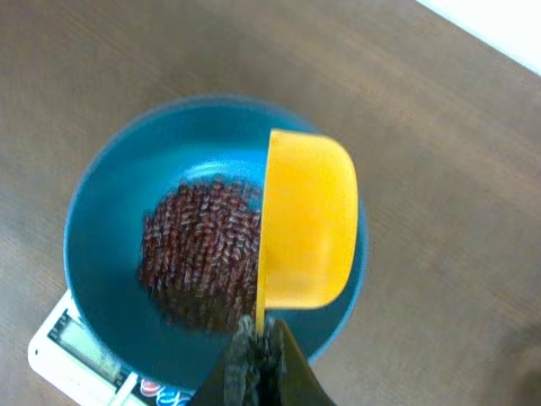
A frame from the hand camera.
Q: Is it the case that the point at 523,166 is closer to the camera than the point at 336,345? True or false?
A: False
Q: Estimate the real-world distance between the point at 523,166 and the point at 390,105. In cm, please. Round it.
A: 14
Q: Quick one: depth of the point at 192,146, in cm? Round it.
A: 25
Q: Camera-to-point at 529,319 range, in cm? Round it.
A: 31
